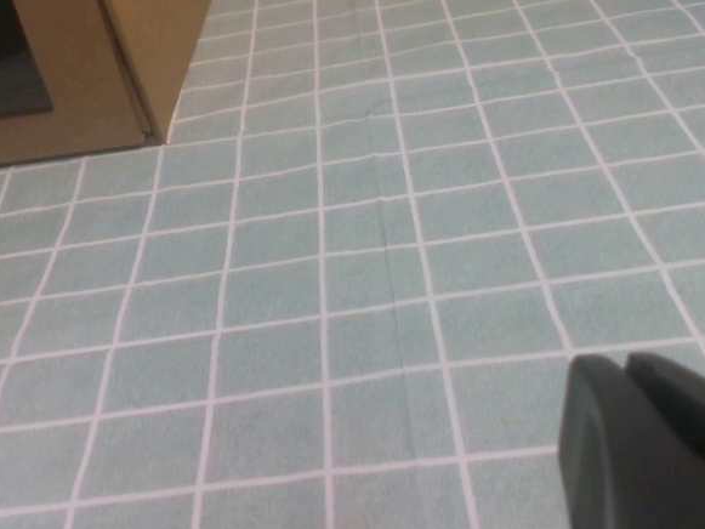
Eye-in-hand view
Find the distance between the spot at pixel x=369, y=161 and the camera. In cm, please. Estimated at 41.4 cm.
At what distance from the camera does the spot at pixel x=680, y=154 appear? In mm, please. Approximately 377 mm.
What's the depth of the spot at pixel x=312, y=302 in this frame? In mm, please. The spot at pixel x=312, y=302 sits about 334 mm away.
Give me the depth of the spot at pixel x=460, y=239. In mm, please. Roughly 352 mm.
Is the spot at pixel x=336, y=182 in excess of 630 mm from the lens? no
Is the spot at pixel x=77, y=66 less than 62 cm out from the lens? yes
